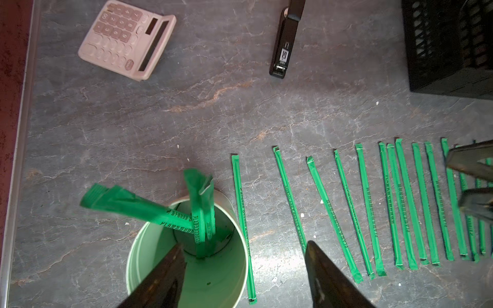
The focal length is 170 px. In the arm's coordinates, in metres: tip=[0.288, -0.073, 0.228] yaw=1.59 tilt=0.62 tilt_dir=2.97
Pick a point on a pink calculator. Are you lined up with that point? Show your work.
Pink calculator: pixel (125, 41)
Spot straight below the gripper: (235, 221)
Gap right in the image ≈ -0.179 m
Gap up in the image ≈ 0.256 m
Image right, in the arm's axes = (cos(yaw), sin(yaw)) = (cos(1.59), sin(1.59)) = (-0.019, 1.000)
Image up, in the arm's axes = (-sin(yaw), cos(yaw)) = (-1.000, -0.019)
Move = gap right × image right + gap up × image up = -0.179 × (-0.019, 1.000) + 0.256 × (-1.000, -0.019) = (-0.253, -0.184) m
New position = tip + move = (0.288, -0.073) + (-0.253, -0.184) = (0.035, -0.257) m
Length of the move = √((-0.253)² + (-0.184)²) = 0.313 m
Lined up (within 0.02 m)? 0.313 ≥ 0.02, so no
